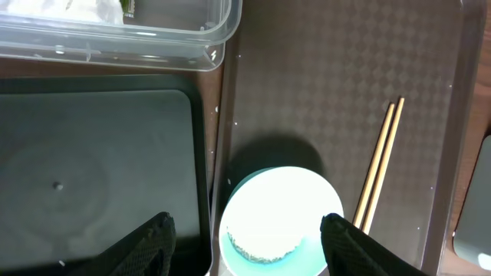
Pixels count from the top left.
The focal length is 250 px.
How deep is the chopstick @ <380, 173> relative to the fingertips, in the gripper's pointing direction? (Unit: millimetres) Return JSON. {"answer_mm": 178}
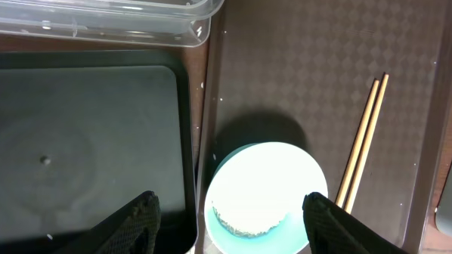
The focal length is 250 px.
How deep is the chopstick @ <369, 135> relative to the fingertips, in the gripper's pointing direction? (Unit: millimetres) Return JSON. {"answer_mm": 186}
